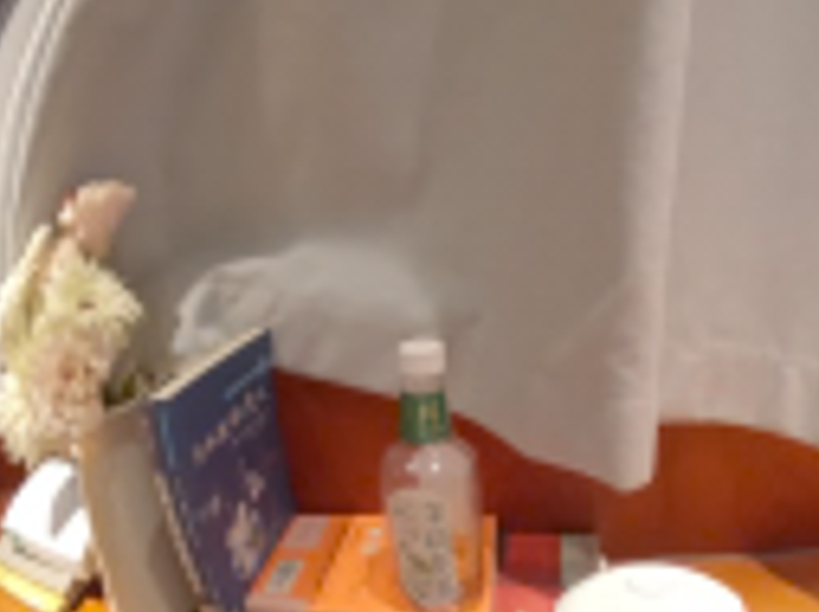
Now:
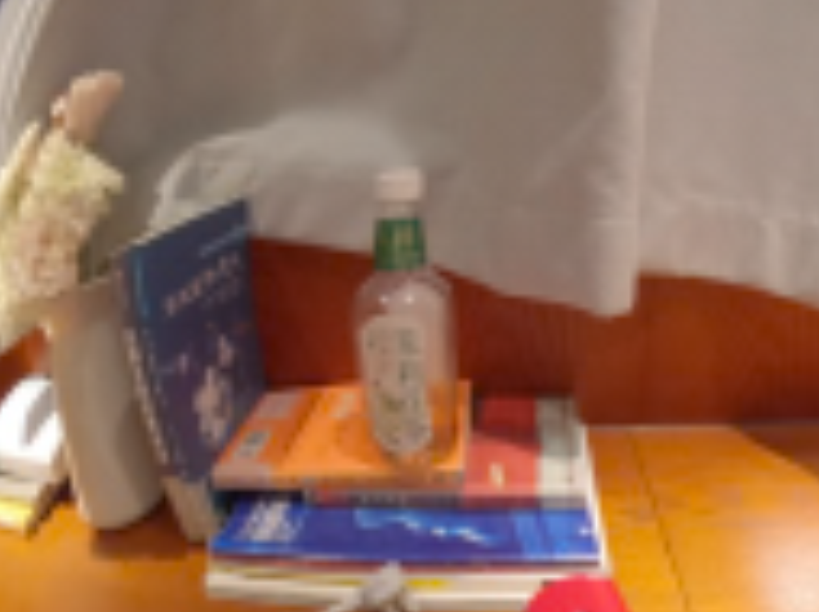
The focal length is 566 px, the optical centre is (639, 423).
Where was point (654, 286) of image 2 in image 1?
[675, 432]
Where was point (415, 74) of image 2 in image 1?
[434, 212]
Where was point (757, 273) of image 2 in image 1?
[777, 420]
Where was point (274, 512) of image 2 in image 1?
out of view
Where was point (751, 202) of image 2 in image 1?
[771, 348]
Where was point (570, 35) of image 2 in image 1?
[587, 200]
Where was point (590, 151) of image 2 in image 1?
[609, 331]
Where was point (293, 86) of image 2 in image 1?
[310, 214]
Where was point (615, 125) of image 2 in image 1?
[634, 306]
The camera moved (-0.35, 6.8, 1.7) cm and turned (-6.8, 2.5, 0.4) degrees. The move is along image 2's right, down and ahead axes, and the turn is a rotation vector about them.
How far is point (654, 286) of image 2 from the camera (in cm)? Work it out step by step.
In image 1: (675, 432)
Lens distortion: small
Corrected for the turn = (675, 432) rotated by (6.8, -2.5, -0.4) degrees = (650, 364)
Parallax in y = 364 - 286 = 78 px
Pixels from centre = 364 - 423 = -59 px
Depth = (focal length * move down - pixels from centre * move ahead) / parallax = (566 * 6.8 - (-59) * 1.7) / 78 = (3848.8 - (-100.3)) / 78 = 3949.1 / 78 = 50.6 cm
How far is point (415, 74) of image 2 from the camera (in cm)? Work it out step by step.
In image 1: (434, 212)
Lens distortion: too large to triangulate
Depth: about 37.4 cm
